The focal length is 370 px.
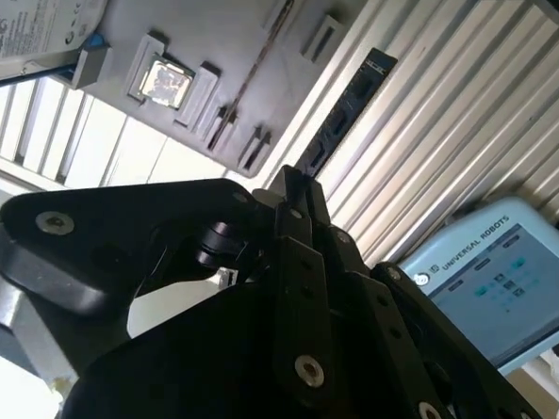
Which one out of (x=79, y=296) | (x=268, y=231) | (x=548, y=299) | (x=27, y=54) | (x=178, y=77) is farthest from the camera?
(x=548, y=299)

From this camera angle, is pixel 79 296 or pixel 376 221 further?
pixel 376 221

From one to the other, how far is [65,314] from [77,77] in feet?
0.86

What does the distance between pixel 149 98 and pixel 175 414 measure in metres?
0.30

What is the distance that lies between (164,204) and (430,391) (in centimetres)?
7.1

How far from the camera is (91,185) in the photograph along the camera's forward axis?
382mm

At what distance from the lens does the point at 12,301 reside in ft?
0.22

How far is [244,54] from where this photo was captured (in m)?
0.30

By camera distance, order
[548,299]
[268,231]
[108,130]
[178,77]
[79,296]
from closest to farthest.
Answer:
[79,296] → [268,231] → [178,77] → [108,130] → [548,299]

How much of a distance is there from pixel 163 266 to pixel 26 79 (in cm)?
20.7

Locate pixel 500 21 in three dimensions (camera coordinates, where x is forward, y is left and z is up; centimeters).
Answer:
(29.6, -18.0, 15.4)

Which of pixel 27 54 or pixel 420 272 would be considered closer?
pixel 27 54

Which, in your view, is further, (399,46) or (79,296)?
(399,46)

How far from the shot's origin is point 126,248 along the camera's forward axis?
0.252 feet

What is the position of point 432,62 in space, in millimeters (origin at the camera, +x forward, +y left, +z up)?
(313, -131, 126)

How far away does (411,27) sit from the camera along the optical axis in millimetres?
299

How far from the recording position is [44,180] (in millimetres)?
366

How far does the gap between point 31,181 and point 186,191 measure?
1.130 feet

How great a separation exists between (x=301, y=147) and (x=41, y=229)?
29.3cm

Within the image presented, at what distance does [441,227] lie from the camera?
0.40 m

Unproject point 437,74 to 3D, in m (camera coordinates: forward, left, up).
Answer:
(0.317, -0.137, 0.117)

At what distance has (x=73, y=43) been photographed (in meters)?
0.26

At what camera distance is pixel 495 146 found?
34.9 cm
